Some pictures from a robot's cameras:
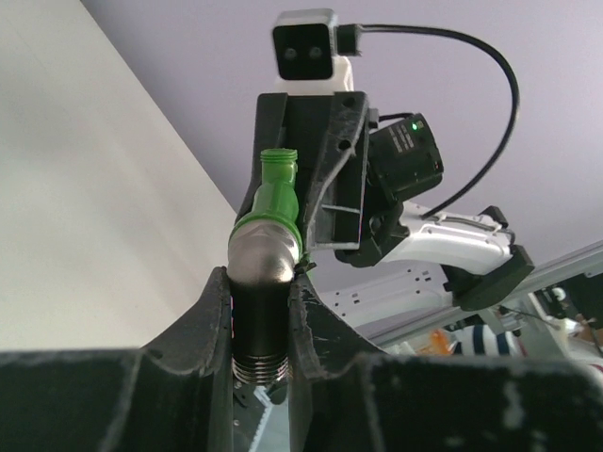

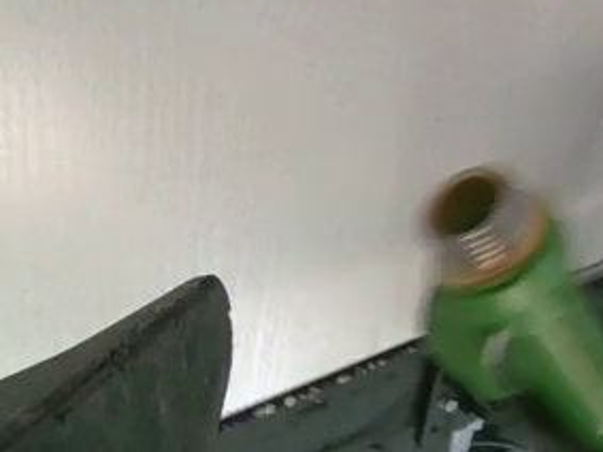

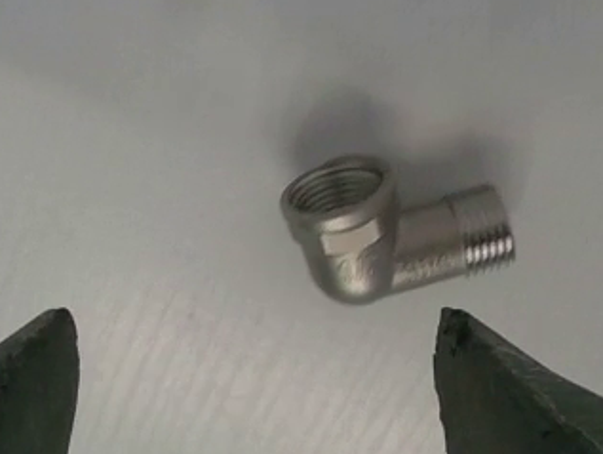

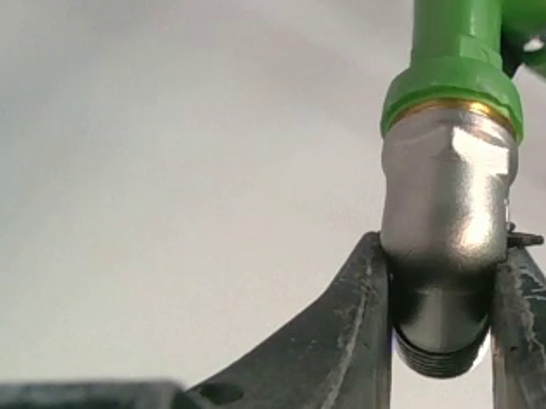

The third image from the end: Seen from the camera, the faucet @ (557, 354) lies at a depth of 0.18 m.
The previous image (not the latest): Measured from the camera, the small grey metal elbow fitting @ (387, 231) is 0.18 m away.
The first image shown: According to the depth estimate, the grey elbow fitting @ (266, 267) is 0.12 m from the camera.
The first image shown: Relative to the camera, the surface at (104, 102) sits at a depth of 0.69 m.
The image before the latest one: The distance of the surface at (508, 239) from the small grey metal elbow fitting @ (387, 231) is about 0.03 m.
